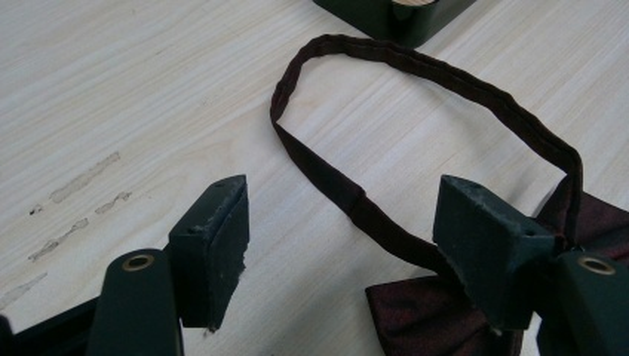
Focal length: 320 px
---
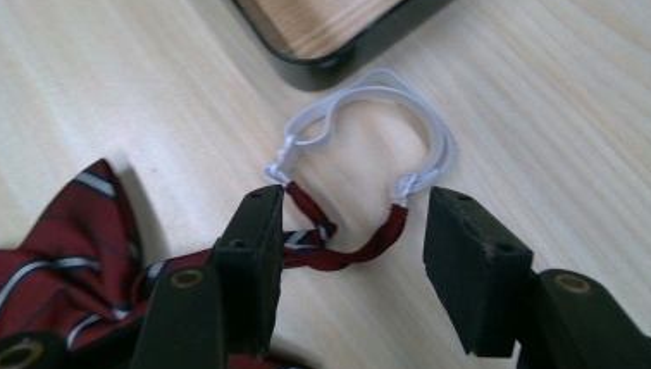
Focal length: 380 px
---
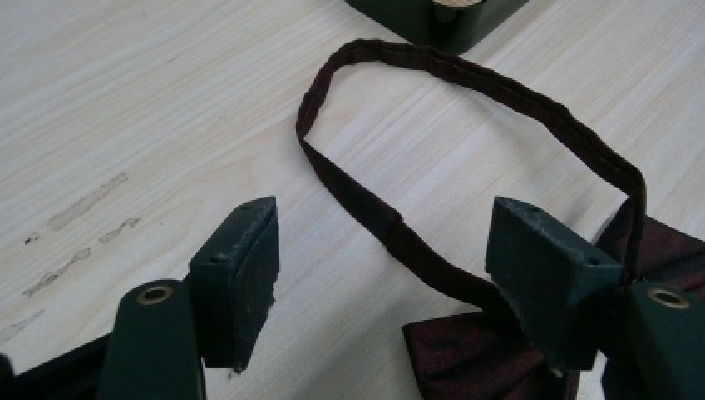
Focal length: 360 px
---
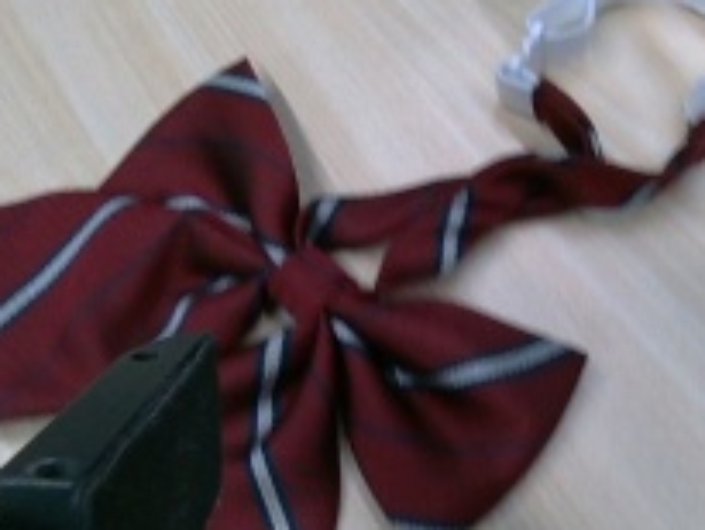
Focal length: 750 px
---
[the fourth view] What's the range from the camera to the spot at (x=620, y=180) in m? 0.180 m.
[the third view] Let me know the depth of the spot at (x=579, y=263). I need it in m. 0.067 m from the camera.
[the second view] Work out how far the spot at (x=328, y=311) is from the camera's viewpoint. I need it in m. About 0.148 m from the camera.
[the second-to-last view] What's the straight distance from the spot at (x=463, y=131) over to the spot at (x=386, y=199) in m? That's roughly 0.055 m.
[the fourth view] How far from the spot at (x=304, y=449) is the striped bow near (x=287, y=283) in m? I get 0.038 m.
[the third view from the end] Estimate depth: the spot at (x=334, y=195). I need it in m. Around 0.154 m.
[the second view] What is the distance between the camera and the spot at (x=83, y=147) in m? Roughly 0.160 m from the viewpoint.
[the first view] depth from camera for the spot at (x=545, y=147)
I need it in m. I'd estimate 0.164 m.
